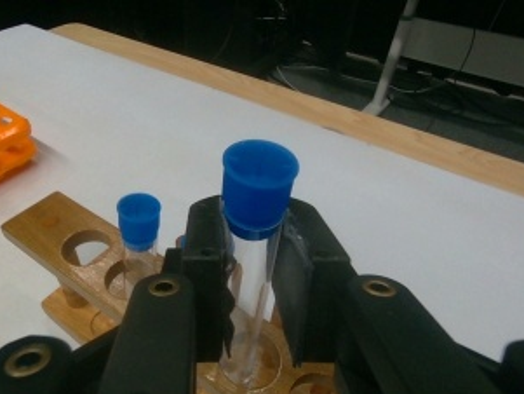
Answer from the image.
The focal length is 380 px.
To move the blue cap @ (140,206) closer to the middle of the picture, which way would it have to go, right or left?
right

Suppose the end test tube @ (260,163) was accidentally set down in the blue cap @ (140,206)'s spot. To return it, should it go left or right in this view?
right

